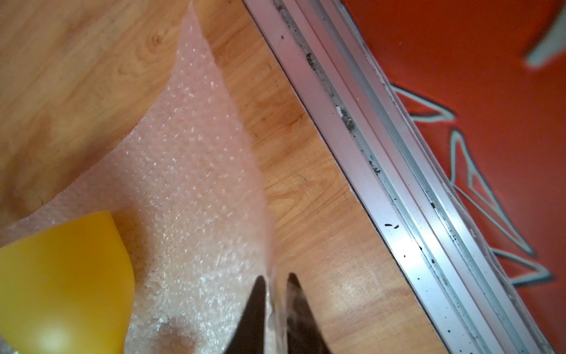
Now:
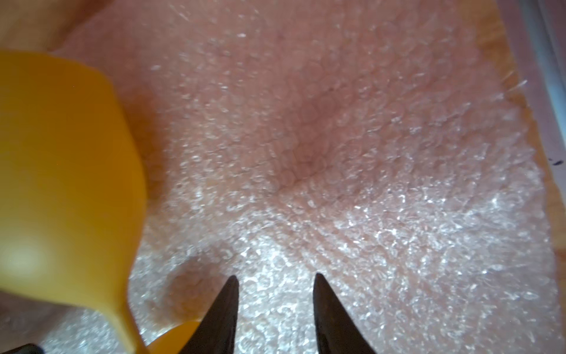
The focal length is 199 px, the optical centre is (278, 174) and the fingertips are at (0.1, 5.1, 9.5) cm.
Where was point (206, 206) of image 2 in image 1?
[170, 286]
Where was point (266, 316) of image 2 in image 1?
out of view
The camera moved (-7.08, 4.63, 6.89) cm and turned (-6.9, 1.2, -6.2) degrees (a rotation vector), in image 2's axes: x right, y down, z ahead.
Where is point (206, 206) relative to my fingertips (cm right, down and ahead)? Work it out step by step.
Same point in image 1: (170, 286)
Lens distortion: small
Without the rotation = (170, 286) rotated by (6.9, -1.2, 6.2) degrees = (161, 246)
Shift in x = 161 - 206 = -45 px
Pixels from centre = 161 - 278 = -117 px
Depth = (focal length * move right - pixels from centre * move ahead) / shift = (199 * (-7.08) - (-117) * 6.89) / (-45) = (-1408.92 - (-806.13)) / (-45) = -602.79 / (-45) = 13.4 cm
Right of the camera: about -4.9 cm
Down from the camera: about 2.0 cm
From the fingertips = (right, down, depth) - fingertips = (-4.9, 2.0, 13.4) - (0.1, 5.1, 9.5) = (-5.0, -3.1, 3.9) cm
Between the fingers? no
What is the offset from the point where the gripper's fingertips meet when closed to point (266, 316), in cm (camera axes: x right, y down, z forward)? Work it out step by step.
Same point in image 1: out of view, so can't triangulate
Depth: about 14.5 cm
Right of the camera: about -0.8 cm
Down from the camera: about 9.7 cm
From the fingertips = (right, down, depth) - fingertips = (-0.8, 9.7, 14.5) - (0.1, 5.1, 9.5) = (-0.9, 4.6, 5.0) cm
Between the fingers? no
